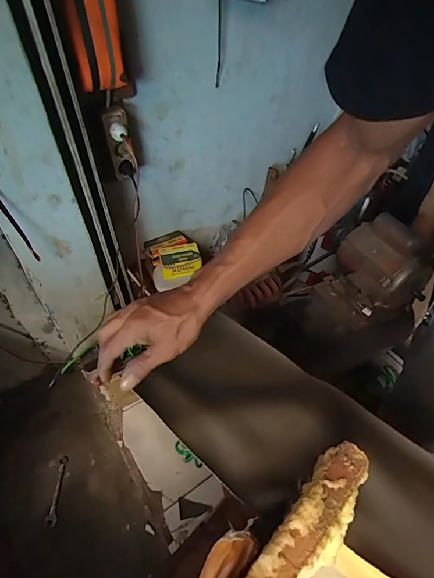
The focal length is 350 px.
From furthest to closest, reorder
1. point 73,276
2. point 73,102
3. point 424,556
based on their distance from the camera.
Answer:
1. point 73,276
2. point 73,102
3. point 424,556

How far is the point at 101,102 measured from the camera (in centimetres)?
70.1

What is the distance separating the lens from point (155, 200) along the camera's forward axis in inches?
39.99

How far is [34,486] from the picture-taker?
918 mm

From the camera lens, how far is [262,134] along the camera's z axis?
1.091m

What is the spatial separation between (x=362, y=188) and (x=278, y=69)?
30.30 inches

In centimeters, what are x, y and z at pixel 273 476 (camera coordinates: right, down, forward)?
(5.7, 19.0, 35.8)

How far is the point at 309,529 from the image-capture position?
272 millimetres

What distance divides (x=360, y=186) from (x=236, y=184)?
0.813 metres

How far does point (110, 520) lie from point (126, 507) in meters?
0.046

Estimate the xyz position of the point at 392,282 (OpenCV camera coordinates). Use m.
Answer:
(0.384, -0.015, 0.775)

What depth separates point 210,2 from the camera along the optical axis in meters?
0.743

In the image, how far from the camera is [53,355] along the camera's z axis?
110.1cm

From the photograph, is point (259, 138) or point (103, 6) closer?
point (103, 6)

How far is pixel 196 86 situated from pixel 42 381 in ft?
3.221

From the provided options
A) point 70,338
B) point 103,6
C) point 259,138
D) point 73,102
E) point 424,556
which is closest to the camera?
point 424,556

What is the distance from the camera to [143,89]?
2.530 ft

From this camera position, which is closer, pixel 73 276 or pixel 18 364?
pixel 73 276

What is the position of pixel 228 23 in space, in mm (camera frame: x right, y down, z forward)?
(26, -609, 812)

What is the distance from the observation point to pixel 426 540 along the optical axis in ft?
1.004

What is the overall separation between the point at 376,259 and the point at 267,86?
57.7 centimetres

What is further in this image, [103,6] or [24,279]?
[24,279]

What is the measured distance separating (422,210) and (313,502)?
88.2cm
